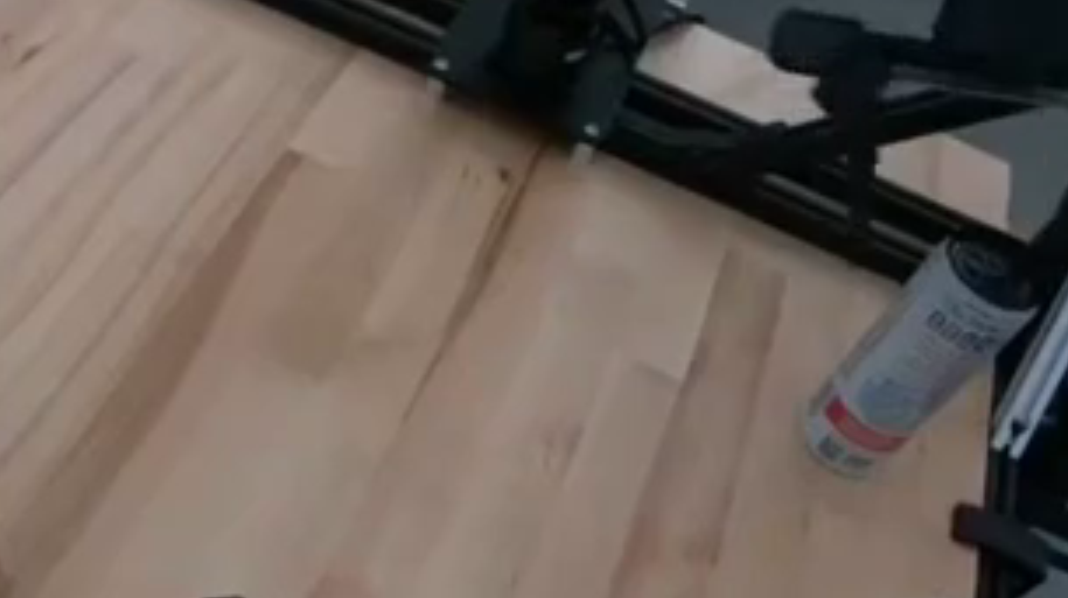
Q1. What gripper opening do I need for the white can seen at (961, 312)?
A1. 5.4 centimetres

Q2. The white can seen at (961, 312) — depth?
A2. 56.4 centimetres

